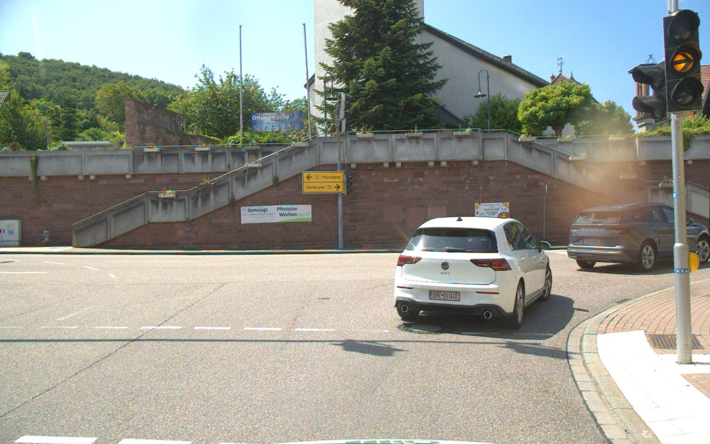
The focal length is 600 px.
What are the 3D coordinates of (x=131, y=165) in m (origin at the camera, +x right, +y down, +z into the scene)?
(-12.25, -2.67, 31.88)

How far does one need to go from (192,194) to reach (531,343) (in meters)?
24.6

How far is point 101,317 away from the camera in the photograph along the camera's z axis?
893cm

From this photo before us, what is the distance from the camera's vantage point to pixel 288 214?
2947cm

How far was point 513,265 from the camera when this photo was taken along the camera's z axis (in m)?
7.81

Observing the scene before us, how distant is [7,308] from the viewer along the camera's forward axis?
9.82m

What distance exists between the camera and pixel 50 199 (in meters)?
32.0

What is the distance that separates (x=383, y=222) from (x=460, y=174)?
4437 mm

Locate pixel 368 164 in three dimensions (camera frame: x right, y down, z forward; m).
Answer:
(0.40, -2.53, 29.57)

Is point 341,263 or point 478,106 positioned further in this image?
point 478,106

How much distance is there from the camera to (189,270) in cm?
1641

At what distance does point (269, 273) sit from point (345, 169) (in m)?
14.3

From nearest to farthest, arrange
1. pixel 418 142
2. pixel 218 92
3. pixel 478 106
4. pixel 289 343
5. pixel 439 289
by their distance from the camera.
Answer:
pixel 289 343 → pixel 439 289 → pixel 418 142 → pixel 478 106 → pixel 218 92

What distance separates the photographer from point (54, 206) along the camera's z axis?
32.1m

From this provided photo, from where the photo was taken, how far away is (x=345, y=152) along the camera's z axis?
2941 cm

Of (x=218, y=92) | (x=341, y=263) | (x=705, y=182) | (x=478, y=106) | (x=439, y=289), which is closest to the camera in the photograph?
(x=439, y=289)

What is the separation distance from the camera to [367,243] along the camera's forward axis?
29.5 meters

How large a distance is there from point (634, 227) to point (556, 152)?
1600 cm

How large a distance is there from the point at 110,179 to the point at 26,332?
26.2 metres

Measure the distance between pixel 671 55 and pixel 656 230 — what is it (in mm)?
9961

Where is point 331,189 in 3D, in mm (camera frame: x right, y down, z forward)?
(-1440, -1301, 28820)

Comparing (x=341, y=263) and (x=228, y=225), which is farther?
(x=228, y=225)
